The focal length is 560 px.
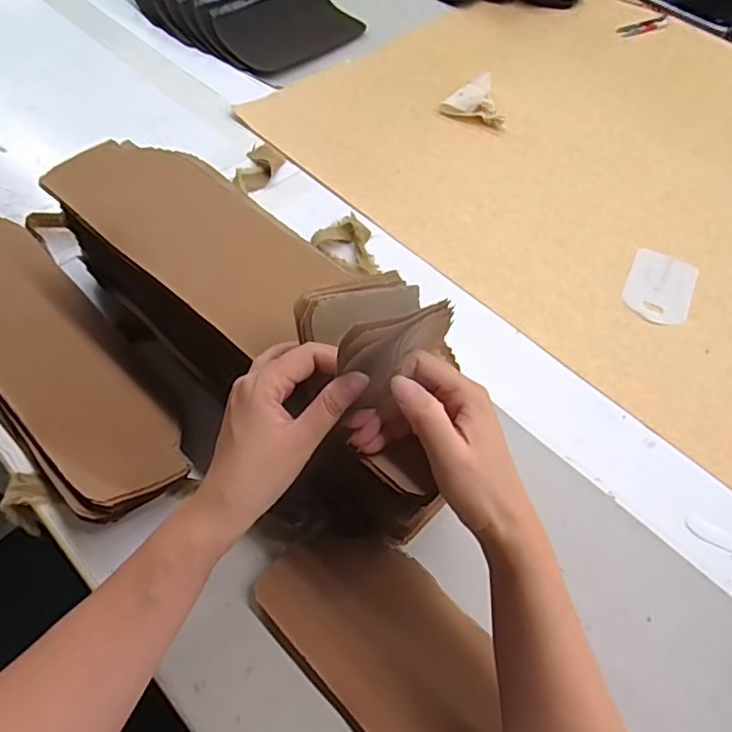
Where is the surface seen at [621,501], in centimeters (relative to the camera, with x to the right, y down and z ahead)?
(22.8, 12.1, 49.6)

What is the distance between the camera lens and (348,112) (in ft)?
2.572

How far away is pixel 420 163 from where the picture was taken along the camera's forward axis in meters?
0.739

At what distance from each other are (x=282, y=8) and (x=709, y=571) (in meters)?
0.948

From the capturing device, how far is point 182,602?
33.8 cm

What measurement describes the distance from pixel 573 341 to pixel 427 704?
37.9cm

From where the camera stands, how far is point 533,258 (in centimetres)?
65.9

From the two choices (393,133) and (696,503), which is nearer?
(696,503)

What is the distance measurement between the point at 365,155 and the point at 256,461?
52.9 centimetres

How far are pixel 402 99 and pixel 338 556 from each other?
2.159ft

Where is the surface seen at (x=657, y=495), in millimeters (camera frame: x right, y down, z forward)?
(264, 117, 503)

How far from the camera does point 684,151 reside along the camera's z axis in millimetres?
785

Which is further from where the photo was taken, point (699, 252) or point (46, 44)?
point (46, 44)

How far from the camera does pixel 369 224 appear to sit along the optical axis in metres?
0.665

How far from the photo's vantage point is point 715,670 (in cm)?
42.6

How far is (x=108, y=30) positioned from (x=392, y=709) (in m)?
1.024

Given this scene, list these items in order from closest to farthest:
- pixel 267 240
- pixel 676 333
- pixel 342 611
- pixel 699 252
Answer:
pixel 342 611 < pixel 267 240 < pixel 676 333 < pixel 699 252

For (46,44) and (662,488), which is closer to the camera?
(662,488)

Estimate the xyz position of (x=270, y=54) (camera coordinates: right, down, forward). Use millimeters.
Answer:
(-148, -484, 861)

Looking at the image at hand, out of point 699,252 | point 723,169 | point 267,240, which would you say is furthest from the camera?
point 723,169

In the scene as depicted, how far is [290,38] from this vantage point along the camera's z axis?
875 millimetres

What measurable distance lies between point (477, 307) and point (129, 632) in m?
0.446

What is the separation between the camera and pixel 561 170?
2.444 ft
